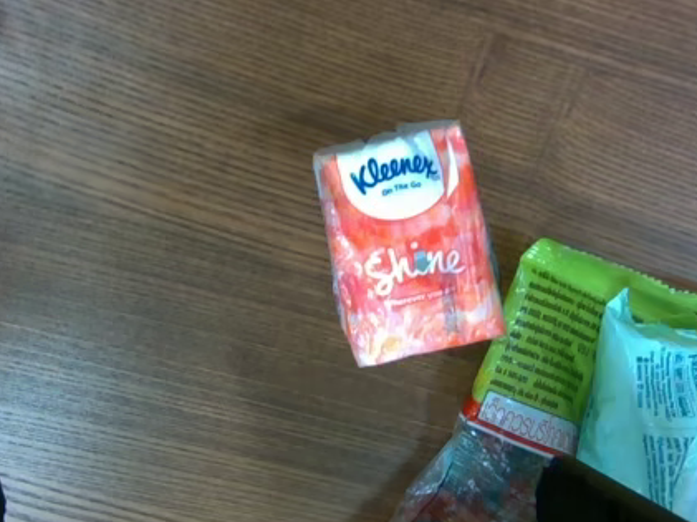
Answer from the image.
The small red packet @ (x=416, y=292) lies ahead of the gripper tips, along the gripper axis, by 3.6 inches.
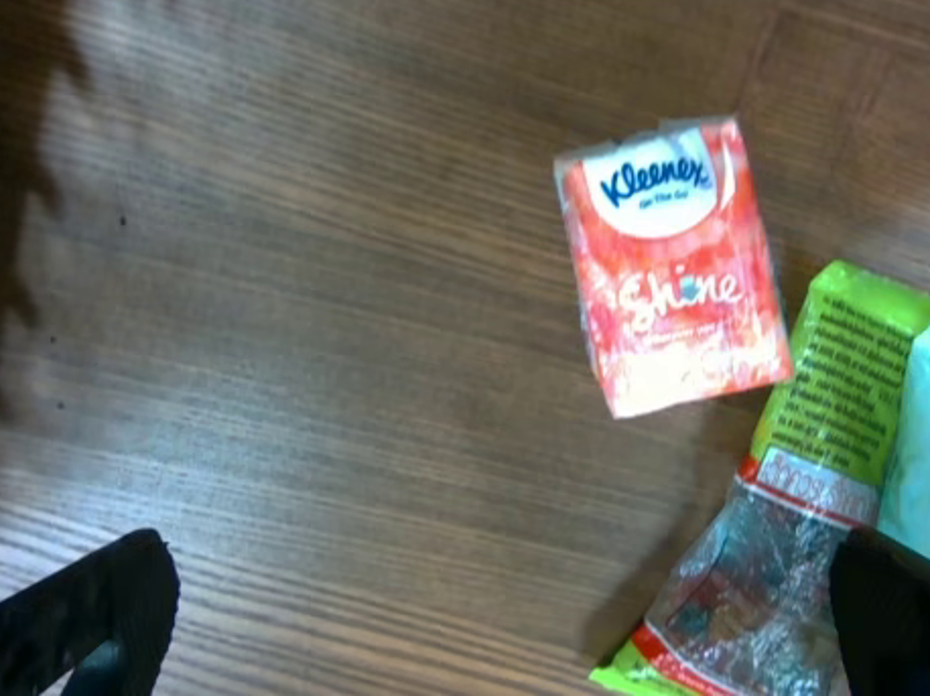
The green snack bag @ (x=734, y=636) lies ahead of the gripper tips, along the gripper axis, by 3.1 inches.
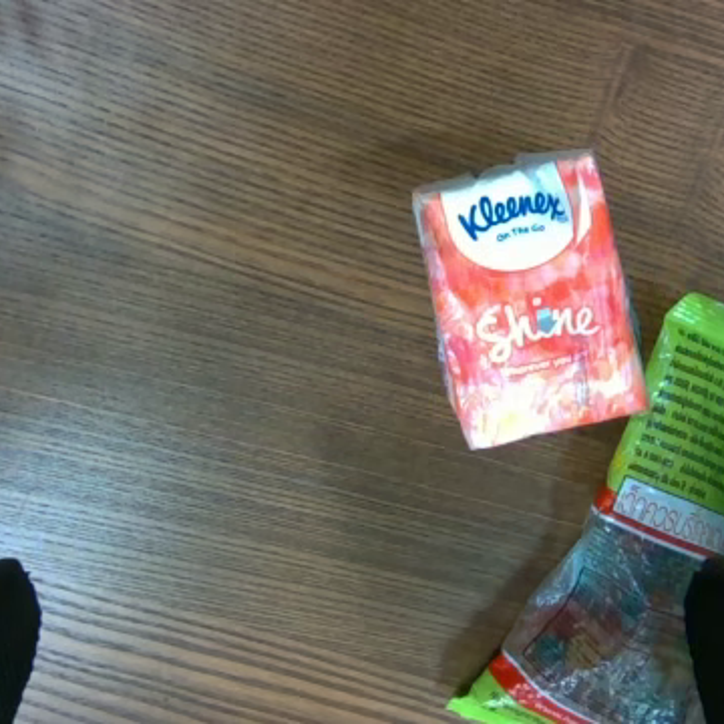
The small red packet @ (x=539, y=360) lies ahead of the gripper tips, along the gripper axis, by 3.6 inches.
